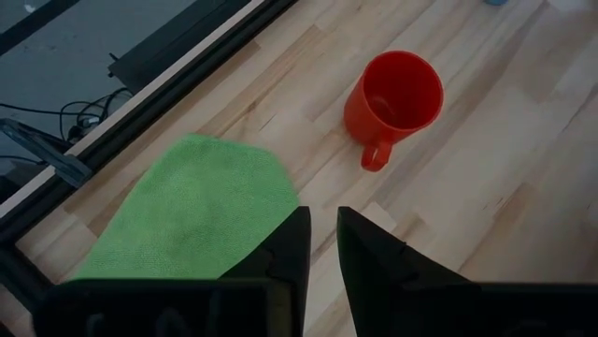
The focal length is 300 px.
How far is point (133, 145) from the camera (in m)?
0.345
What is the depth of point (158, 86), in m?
0.350
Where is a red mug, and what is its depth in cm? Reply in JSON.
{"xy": [393, 104], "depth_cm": 37.6}
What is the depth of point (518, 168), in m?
0.403
